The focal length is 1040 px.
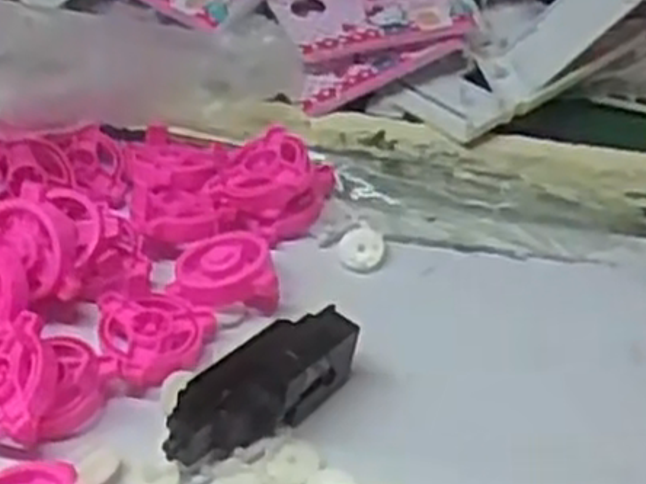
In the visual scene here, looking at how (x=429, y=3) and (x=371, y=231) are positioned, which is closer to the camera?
(x=371, y=231)

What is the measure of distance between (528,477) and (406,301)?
112 millimetres

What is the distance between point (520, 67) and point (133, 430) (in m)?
0.34

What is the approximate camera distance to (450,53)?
644 mm

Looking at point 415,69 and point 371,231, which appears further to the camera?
point 415,69

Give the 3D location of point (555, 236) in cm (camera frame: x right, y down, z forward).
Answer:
(12.2, -0.3, 56.3)

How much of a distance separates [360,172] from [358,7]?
0.413 ft

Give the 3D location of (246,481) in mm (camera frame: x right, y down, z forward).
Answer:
(-32, 100, 428)

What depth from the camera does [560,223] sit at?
56.7 cm

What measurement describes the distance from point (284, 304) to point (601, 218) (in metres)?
0.18

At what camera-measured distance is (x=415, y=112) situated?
62.3 centimetres

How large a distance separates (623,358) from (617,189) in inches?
4.25

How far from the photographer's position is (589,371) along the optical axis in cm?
50.2

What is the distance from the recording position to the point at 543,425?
0.48m

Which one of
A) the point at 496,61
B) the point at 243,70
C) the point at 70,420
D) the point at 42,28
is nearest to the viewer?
the point at 70,420

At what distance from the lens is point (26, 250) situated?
47.2 centimetres

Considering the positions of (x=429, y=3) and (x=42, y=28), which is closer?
(x=42, y=28)

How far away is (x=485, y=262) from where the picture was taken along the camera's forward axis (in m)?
0.55

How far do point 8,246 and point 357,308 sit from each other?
17.1 centimetres

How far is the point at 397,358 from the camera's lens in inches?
19.63

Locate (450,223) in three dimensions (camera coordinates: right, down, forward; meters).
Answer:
(0.067, -0.010, 0.563)

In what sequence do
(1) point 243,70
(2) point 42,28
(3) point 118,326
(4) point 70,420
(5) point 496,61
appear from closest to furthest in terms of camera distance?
(4) point 70,420 → (3) point 118,326 → (2) point 42,28 → (1) point 243,70 → (5) point 496,61

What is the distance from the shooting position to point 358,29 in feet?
2.06
